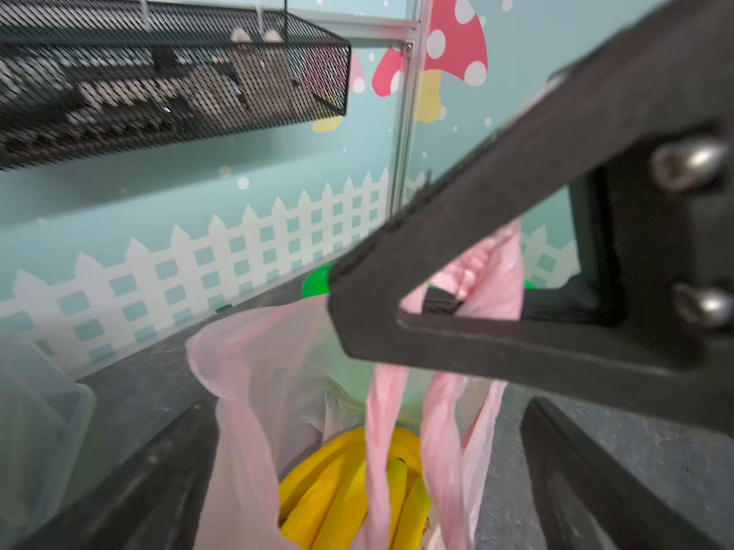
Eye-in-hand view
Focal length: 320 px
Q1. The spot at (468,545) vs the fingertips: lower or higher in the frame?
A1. Lower.

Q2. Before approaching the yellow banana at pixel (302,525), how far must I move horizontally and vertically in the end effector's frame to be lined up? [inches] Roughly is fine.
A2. Left: 2 in, down: 9 in.

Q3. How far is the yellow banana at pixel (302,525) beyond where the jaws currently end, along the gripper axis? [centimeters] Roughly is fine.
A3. 9 cm.

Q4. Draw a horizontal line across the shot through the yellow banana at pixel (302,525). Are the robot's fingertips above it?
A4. Yes.

